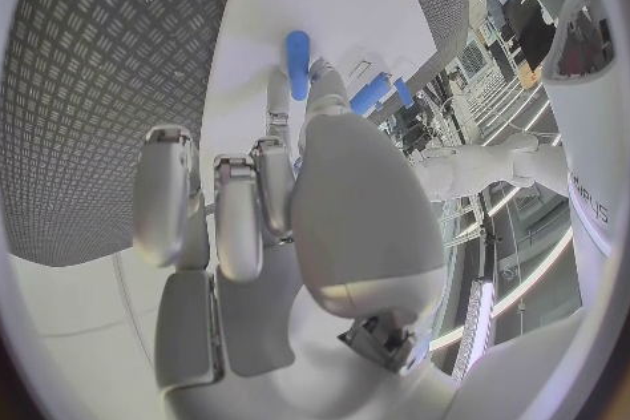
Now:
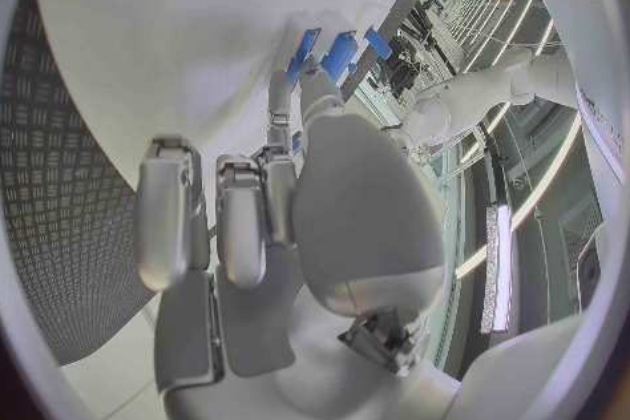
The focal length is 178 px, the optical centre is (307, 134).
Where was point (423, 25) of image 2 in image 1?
[444, 93]
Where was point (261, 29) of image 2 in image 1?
[334, 48]
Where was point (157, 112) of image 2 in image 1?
[255, 67]
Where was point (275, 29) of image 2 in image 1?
[341, 52]
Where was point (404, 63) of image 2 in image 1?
[420, 124]
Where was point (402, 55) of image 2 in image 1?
[419, 116]
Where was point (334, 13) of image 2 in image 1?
[378, 57]
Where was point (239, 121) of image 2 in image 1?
[291, 108]
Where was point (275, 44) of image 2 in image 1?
[337, 62]
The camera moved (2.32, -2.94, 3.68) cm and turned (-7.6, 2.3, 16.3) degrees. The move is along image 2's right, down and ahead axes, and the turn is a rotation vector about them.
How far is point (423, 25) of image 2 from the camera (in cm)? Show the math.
Same point in image 1: (444, 93)
Lens distortion: too large to triangulate
Depth by eye ≈ 62.4 cm
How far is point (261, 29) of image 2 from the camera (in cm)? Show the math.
Same point in image 1: (334, 48)
Lens distortion: too large to triangulate
Depth by eye ≈ 9.1 cm
